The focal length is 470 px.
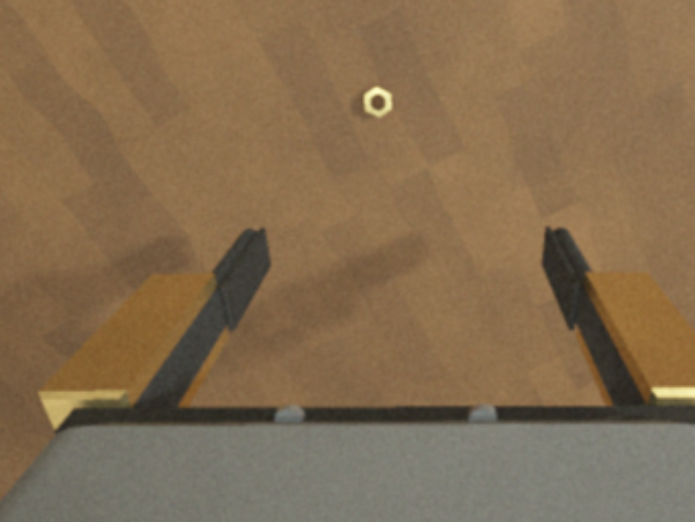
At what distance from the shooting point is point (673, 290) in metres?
0.197

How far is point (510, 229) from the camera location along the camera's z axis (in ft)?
0.630

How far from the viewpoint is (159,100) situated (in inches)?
7.27

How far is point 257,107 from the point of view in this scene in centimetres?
18.0

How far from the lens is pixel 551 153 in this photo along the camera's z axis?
173 mm

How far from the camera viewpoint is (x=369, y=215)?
0.647 feet
